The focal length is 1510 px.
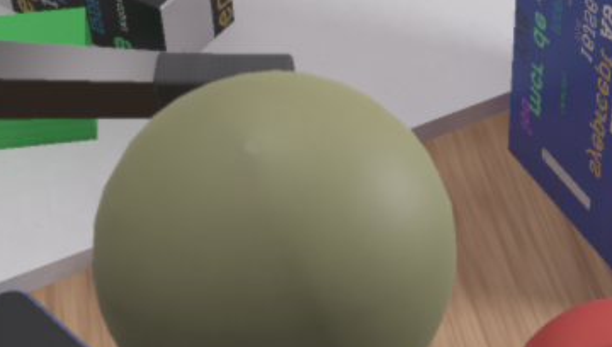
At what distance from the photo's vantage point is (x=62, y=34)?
613mm

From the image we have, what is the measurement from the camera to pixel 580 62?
1.756 ft

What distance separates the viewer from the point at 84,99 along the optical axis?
26.2 centimetres

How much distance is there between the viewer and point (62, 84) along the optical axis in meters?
0.259

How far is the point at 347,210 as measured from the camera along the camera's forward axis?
0.216 m
